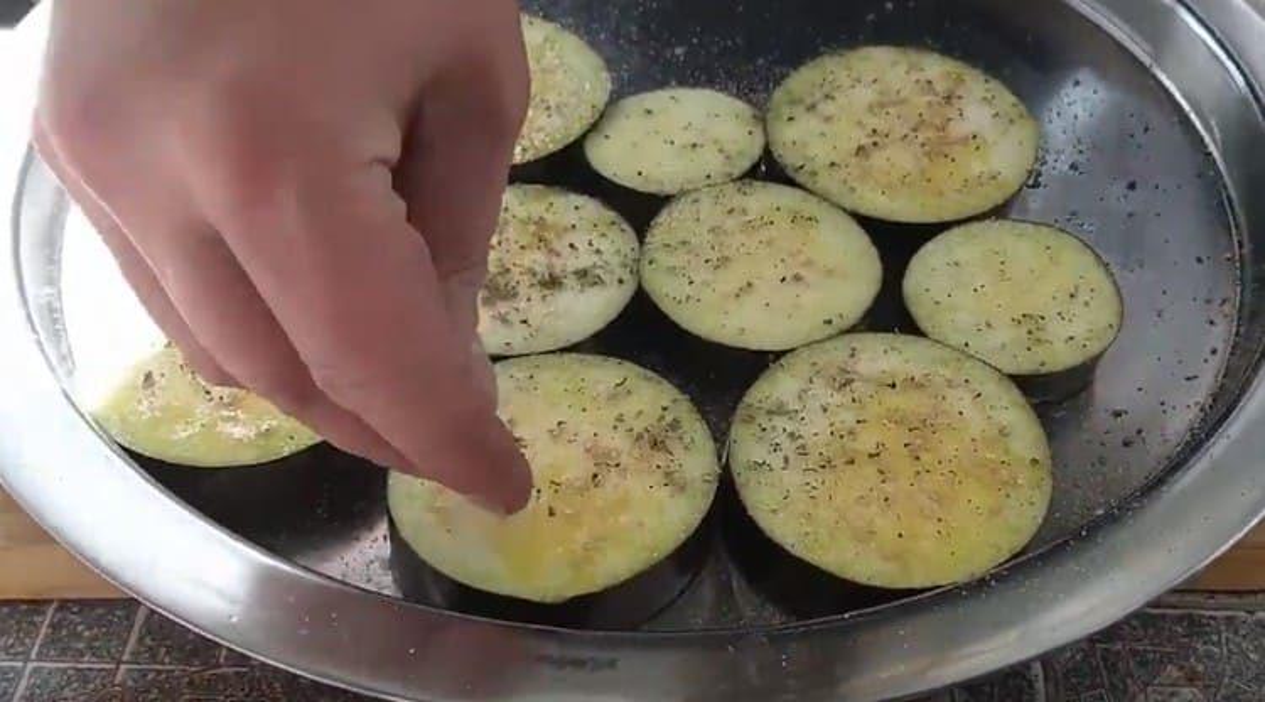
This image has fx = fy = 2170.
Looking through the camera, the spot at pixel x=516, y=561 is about 47.5 centimeters away.
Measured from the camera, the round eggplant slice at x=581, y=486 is 49.3 centimeters away.
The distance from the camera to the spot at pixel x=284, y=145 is 33.3 centimeters.
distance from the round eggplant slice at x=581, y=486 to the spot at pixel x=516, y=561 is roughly 2.7 centimeters
